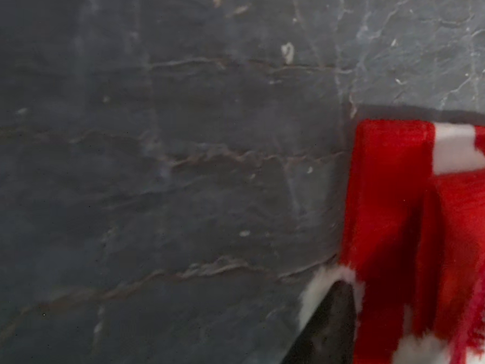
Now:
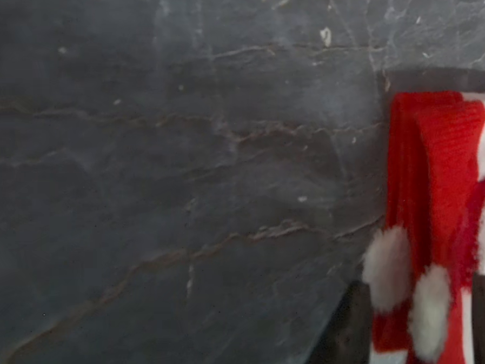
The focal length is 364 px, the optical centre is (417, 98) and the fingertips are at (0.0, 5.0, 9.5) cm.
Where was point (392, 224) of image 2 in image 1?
[341, 263]
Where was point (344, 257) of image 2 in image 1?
[288, 299]
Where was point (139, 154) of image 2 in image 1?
[45, 174]
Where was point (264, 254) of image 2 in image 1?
[193, 295]
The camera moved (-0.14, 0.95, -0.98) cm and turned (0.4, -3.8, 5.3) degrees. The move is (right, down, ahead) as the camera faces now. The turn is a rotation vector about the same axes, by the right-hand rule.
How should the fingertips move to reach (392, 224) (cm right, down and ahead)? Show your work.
Match in image 1: (341, 263)
Lens distortion: small
Corrected for the turn = (341, 263) rotated by (-0.4, 3.8, -5.3) degrees = (381, 270)
Shift in y = 270 − 224 = 46 px
Pixels from centre = 270 − 98 = 172 px
Depth = (focal length × move down − pixels from centre × move ahead) / shift = (364 × 0.95 − 172 × (-0.98)) / 46 = (345.8 − (-168.56)) / 46 = 514.36 / 46 = 11.2 cm
Right of the camera ≈ -0.8 cm
Down from the camera ≈ 3.6 cm
Offset = (right, down, depth) − fingertips = (-0.8, 3.6, 11.2) − (0.0, 5.0, 9.5) = (-0.8, -1.4, 1.7) cm
Would closing now pinch that exact spot? no
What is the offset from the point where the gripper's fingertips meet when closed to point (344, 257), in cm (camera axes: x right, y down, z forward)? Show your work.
Match in image 1: (288, 299)
Lens distortion: small
Corrected for the turn = (288, 299) rotated by (-0.4, 3.8, -5.3) degrees = (333, 308)
Shift in y = 308 − 257 = 51 px
Pixels from centre = 308 − 98 = 210 px
Depth = (focal length × move down − pixels from centre × move ahead) / shift = (364 × 0.95 − 210 × (-0.98)) / 51 = (345.8 − (-205.8)) / 51 = 551.6 / 51 = 10.8 cm
Right of the camera ≈ -2.2 cm
Down from the camera ≈ 4.4 cm
Offset = (right, down, depth) − fingertips = (-2.2, 4.4, 10.8) − (0.0, 5.0, 9.5) = (-2.2, -0.6, 1.3) cm
Would closing now pinch that exact spot? maybe
